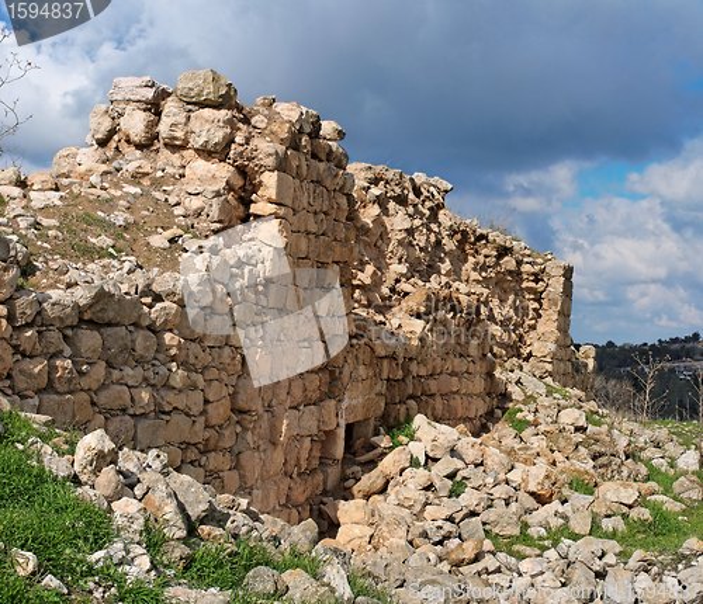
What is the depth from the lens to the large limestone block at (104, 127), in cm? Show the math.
Opposite edges: (102, 104), (102, 145)
Physical size parallel to the image plane ≈ 40.2 cm
Size in pixels = 145 − 104 = 41 px
Focal length ≈ 920 px
Depth = focal length × physical size ÷ size in pixels = 920 × 40.2 ÷ 41 = 902.0 cm
